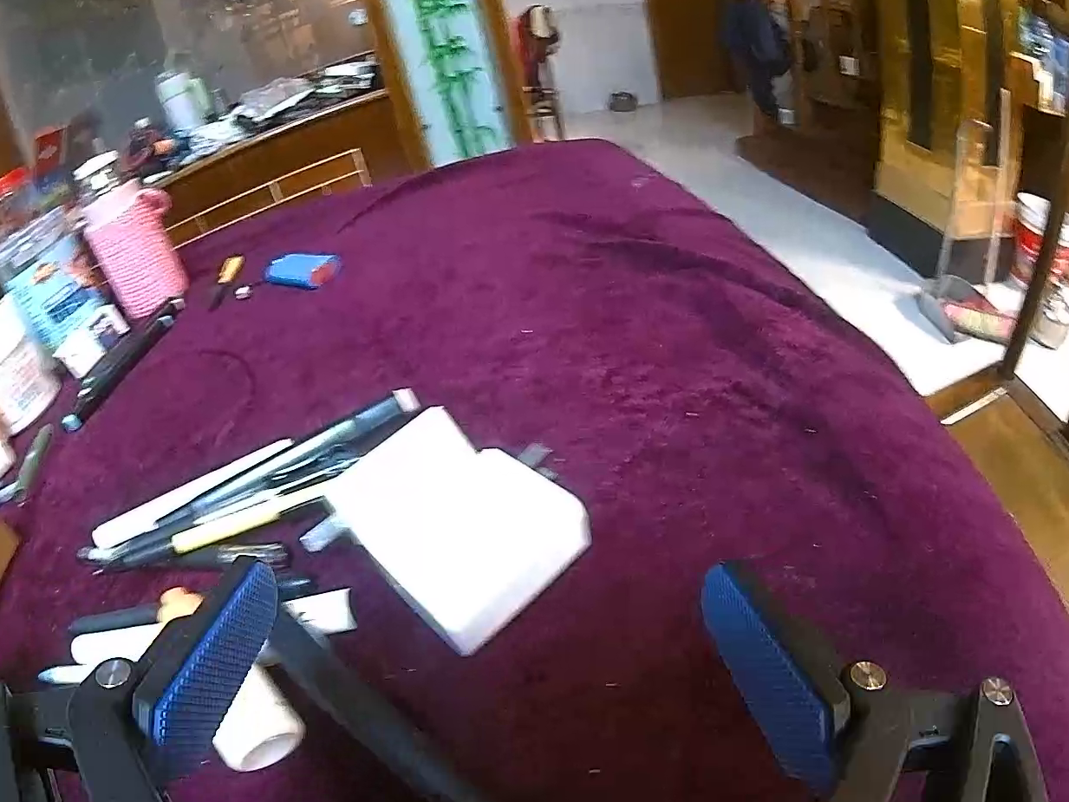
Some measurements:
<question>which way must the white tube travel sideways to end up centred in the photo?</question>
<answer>right</answer>
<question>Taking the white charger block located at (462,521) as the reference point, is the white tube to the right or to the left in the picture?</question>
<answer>left</answer>
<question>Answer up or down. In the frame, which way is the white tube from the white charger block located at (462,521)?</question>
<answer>down</answer>
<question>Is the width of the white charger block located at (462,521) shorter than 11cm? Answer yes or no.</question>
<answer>Yes.</answer>
